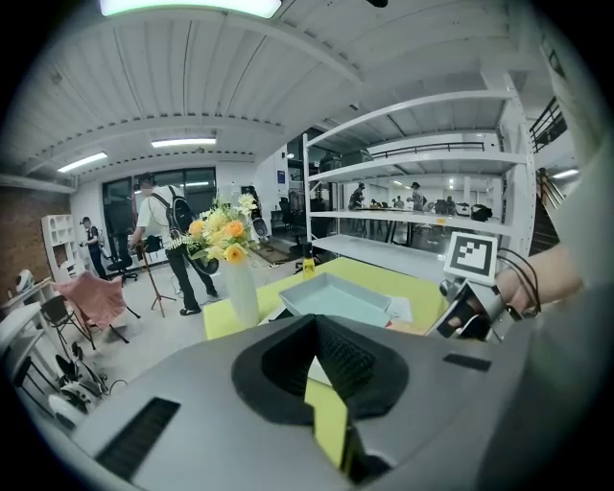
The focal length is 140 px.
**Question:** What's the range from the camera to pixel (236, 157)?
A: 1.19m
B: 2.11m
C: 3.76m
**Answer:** C

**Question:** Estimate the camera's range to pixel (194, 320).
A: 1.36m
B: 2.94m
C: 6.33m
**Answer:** A

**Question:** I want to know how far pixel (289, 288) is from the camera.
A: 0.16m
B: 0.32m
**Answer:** B

